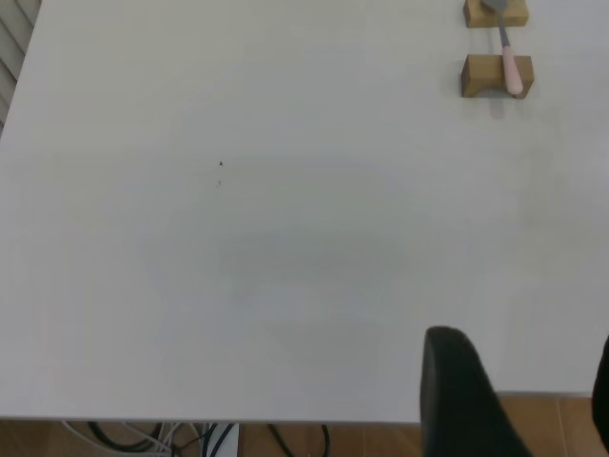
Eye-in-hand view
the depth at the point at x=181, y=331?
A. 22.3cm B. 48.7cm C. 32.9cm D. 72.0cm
B
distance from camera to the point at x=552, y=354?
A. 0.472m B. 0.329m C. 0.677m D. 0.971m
A
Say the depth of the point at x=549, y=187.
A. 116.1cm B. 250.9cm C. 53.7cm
C
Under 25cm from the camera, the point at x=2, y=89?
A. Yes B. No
B
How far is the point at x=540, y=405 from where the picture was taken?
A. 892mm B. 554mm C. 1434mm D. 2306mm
C
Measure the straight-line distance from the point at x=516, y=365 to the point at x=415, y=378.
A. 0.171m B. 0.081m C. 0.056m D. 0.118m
B
